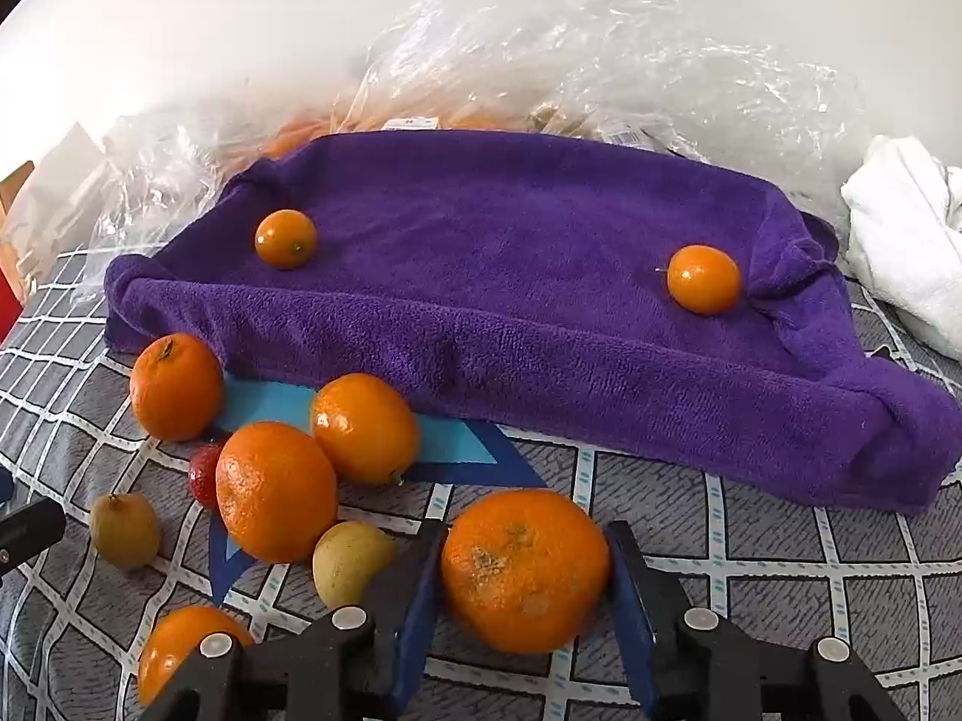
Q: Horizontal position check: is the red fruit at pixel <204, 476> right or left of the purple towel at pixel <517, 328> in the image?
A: left
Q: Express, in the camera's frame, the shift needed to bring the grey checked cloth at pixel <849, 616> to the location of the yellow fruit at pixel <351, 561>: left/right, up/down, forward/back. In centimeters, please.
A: 14 to the left, 3 up, 0 back
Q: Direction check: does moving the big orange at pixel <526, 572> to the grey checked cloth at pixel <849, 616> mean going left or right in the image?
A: right
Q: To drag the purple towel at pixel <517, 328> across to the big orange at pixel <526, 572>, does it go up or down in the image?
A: down
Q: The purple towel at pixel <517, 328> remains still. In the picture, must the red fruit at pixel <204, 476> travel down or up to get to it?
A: up
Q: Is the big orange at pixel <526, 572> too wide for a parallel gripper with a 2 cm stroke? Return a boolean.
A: True
